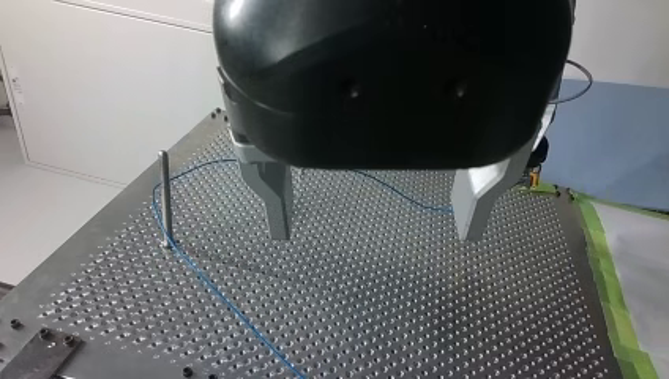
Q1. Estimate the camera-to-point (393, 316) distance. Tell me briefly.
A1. Close to 66.1 cm.

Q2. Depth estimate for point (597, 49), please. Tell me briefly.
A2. Estimated at 124.3 cm.

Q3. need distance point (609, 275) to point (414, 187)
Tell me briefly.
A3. Looks like 37.4 cm.

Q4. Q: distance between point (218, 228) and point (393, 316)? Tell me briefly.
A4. About 30.7 cm.

